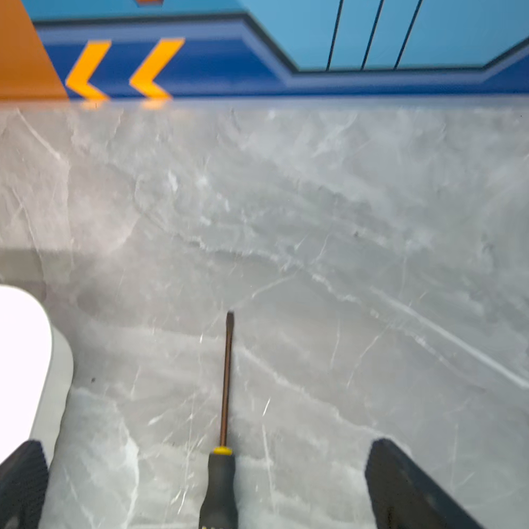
- my fingertips and the screwdriver at pixel <220, 496>: how far apart in m? Just the number.
= 0.168
